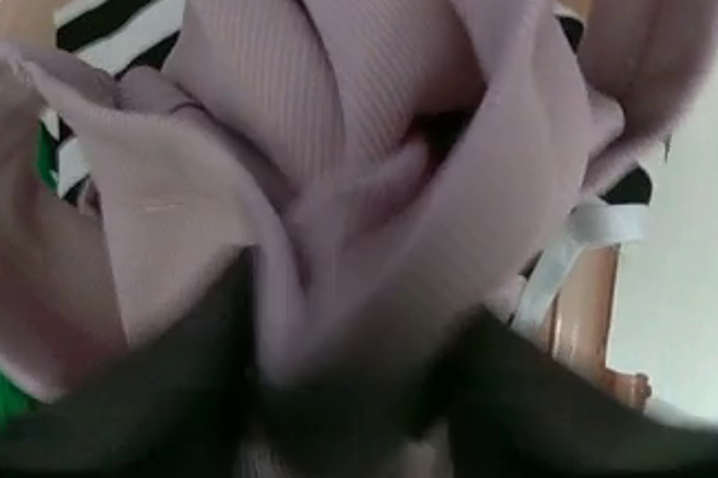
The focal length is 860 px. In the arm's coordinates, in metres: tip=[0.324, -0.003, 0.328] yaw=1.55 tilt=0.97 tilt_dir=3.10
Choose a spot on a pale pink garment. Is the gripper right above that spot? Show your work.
Pale pink garment: at (386, 9)
Spot straight below the gripper: (351, 262)
Offset right in the picture ≈ 0.004 m
Offset up in the picture ≈ 0.038 m
Picture right, in the arm's axes = (cos(yaw), sin(yaw)) = (cos(1.55), sin(1.55)) = (0.021, 1.000)
Picture up, in the arm's axes = (-sin(yaw), cos(yaw)) = (-1.000, 0.021)
Move = offset right * picture right + offset up * picture up = 0.004 * (0.021, 1.000) + 0.038 * (-1.000, 0.021) = (-0.038, 0.005) m
Goal = tip + move = (0.324, -0.003) + (-0.038, 0.005) = (0.286, 0.002) m
Distance to move = sqrt((-0.038)^2 + 0.005^2) = 0.038 m
Lined up (within 0.02 m)? 0.038 >= 0.02, so no
